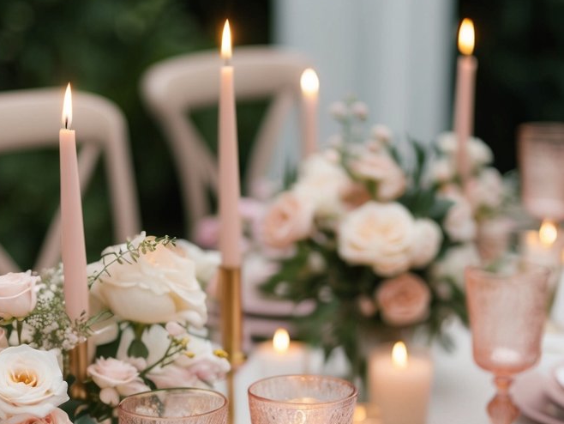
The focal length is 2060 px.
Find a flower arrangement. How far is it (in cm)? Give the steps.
Location: (375, 236)
Edge pixels: (295, 328), (475, 140)
Span in pixels = sqrt((475 - 295)^2 + (328 - 140)^2) = 260 px
Physical span: about 25.6 cm
Depth = focal length * physical span / span in pixels = 2060 * 25.6 / 260 = 202.8 cm
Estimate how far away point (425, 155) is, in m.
2.086
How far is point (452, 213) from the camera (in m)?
2.045
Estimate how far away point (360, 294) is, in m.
2.031
